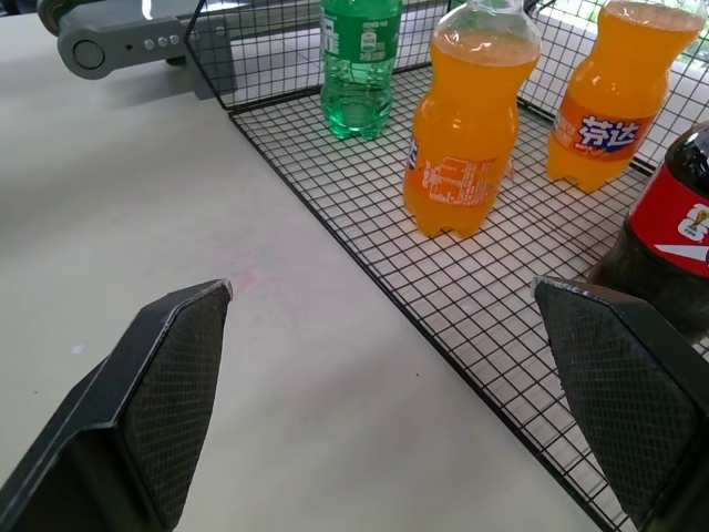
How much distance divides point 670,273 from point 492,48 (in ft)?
0.447

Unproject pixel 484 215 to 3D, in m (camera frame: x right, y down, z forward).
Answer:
(0.087, -0.032, 0.284)

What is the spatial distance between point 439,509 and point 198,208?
238 mm

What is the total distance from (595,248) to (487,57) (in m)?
0.158

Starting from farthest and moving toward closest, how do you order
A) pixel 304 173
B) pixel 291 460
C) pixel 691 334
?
pixel 304 173, pixel 691 334, pixel 291 460

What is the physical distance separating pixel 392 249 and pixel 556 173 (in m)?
0.158

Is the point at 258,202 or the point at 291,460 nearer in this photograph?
the point at 291,460

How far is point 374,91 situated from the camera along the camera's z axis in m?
0.347

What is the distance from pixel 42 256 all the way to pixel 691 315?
361 mm

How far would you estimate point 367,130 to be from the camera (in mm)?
371

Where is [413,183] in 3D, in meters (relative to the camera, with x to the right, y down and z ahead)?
(0.041, -0.051, 0.278)

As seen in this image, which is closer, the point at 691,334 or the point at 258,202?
the point at 691,334

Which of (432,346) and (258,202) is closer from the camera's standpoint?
(432,346)

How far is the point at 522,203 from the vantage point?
1.081ft

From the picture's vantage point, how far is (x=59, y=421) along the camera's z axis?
0.183ft

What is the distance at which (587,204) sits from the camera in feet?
1.088

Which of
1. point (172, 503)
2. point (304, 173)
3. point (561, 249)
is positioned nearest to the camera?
point (172, 503)

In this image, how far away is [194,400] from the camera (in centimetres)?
7.6

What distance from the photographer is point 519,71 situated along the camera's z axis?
0.219 metres

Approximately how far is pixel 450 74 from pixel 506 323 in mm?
140

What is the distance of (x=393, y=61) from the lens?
344mm

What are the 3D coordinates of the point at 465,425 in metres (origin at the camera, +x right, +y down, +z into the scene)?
(0.055, 0.076, 0.205)

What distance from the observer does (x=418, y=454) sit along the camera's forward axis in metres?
0.194
